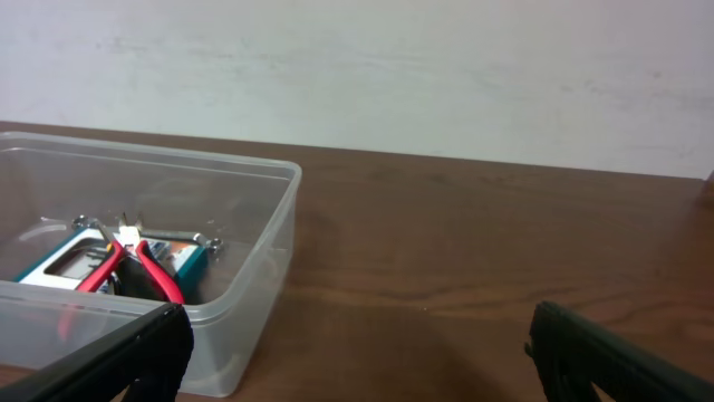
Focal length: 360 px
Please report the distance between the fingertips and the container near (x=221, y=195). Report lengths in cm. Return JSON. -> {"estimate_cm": 29.3}
